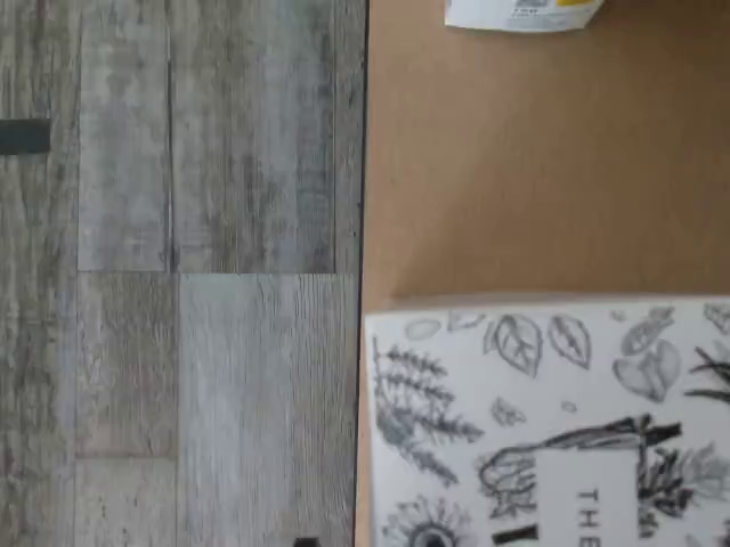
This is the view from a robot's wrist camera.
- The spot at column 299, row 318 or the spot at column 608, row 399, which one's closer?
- the spot at column 608, row 399
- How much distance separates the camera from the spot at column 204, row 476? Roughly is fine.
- about 36 cm
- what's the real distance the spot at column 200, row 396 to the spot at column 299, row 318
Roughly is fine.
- about 7 cm
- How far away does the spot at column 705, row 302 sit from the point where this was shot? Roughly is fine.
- about 10 cm
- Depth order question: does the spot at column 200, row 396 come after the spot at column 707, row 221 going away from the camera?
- yes
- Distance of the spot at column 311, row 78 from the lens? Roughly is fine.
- about 36 cm
